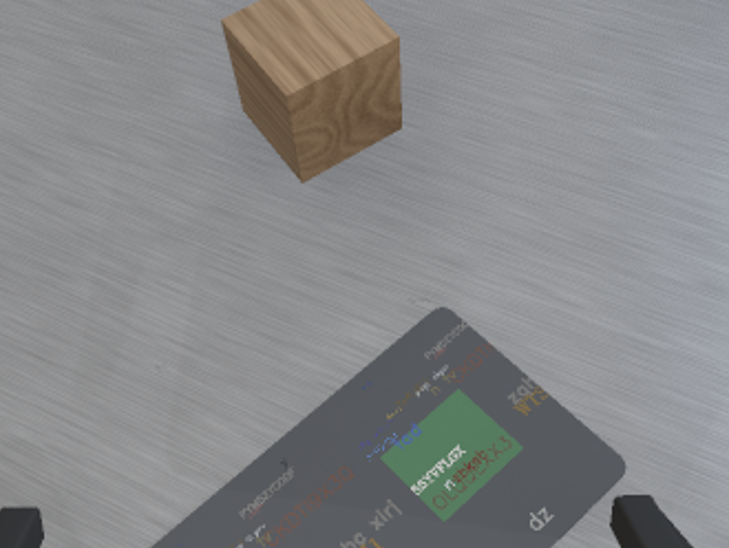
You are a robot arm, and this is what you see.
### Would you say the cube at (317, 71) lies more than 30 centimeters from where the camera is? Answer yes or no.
no

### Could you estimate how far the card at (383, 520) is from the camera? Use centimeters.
Somewhere near 17.5 centimeters.

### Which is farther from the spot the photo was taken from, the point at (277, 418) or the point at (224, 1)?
Probably the point at (224, 1).

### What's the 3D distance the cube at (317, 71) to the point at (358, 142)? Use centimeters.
Just about 2.8 centimeters.

